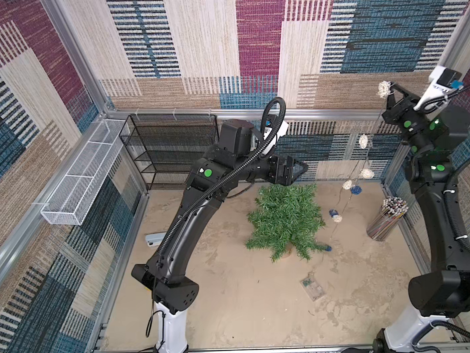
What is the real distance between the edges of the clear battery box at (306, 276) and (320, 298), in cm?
8.5
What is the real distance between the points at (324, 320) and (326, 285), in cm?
12.0
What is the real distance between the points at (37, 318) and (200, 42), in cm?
90.1
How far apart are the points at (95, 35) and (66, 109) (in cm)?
24.3
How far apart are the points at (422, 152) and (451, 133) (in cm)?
8.6
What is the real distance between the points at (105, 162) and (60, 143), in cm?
13.0
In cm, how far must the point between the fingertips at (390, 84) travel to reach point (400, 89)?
3.8
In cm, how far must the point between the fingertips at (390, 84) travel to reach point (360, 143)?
15.4
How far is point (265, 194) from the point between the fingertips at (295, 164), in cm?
16.1
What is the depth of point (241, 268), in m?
0.954
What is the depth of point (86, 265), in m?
0.847
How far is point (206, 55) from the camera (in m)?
0.817
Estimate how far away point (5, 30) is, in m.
0.582
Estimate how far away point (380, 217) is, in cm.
95.1
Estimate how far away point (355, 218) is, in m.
1.113
